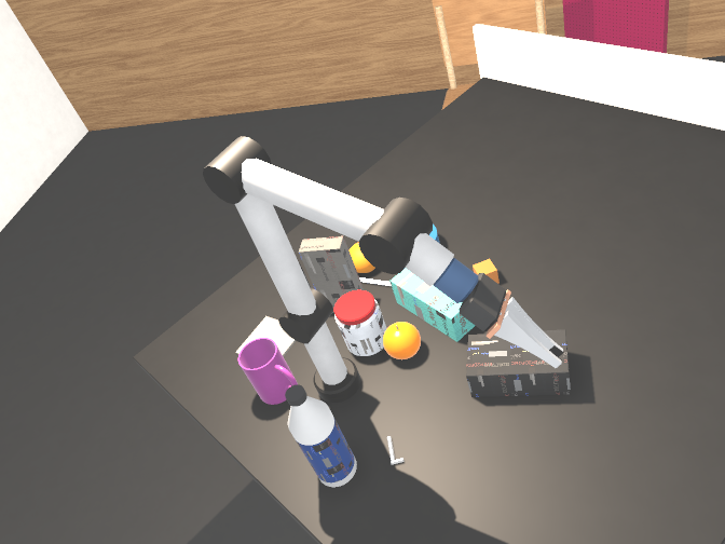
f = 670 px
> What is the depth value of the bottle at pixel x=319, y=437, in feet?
Maybe 3.3 feet.
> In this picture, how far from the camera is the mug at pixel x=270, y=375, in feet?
Looks like 4.0 feet.
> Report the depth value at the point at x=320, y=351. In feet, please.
The camera is 3.8 feet from the point at x=320, y=351.
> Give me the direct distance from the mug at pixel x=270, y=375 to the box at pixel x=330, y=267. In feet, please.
Estimated: 0.8 feet.
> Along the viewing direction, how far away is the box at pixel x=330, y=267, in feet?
The camera is 4.3 feet from the box at pixel x=330, y=267.
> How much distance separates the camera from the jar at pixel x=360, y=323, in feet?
The camera is 4.0 feet from the jar at pixel x=360, y=323.
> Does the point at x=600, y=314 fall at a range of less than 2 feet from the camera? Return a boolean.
false
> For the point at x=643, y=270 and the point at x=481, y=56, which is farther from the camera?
The point at x=481, y=56 is deeper.
